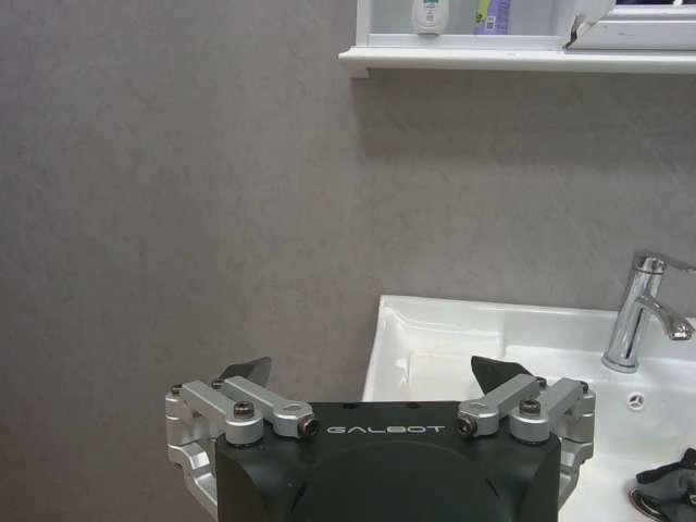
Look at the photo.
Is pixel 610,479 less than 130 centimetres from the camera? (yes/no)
yes
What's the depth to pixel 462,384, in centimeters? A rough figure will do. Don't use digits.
sixty-six centimetres
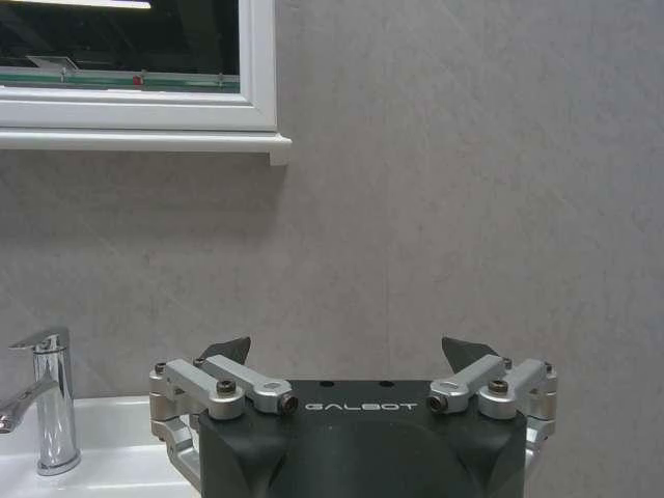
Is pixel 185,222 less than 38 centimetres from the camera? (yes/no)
no
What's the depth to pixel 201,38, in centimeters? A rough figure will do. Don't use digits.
fifty-six centimetres
